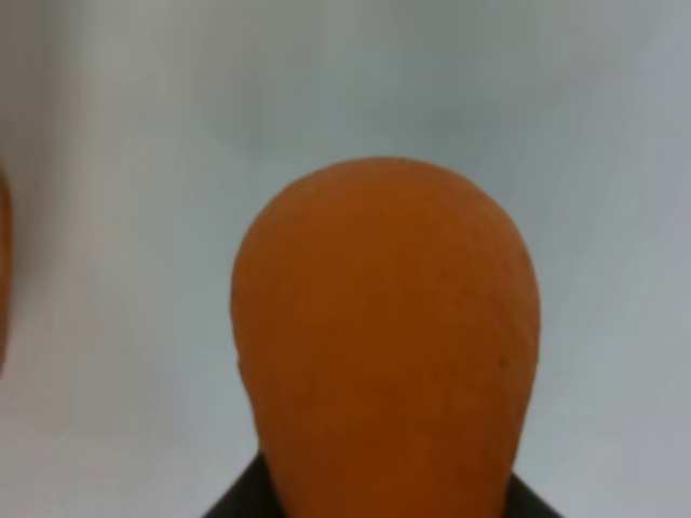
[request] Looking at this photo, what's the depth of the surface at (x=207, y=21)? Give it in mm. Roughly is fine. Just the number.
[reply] 298
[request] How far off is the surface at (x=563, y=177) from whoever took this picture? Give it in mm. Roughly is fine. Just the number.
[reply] 305
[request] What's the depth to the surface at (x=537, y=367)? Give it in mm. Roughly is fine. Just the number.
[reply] 309
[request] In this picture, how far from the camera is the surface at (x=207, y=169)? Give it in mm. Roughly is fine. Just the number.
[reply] 307
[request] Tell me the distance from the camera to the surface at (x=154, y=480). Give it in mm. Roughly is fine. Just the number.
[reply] 327
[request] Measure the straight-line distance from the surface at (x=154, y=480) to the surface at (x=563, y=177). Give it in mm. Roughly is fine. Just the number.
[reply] 244
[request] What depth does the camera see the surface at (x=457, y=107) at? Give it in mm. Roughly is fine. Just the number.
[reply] 301
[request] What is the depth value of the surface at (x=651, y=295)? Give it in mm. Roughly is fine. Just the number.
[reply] 311
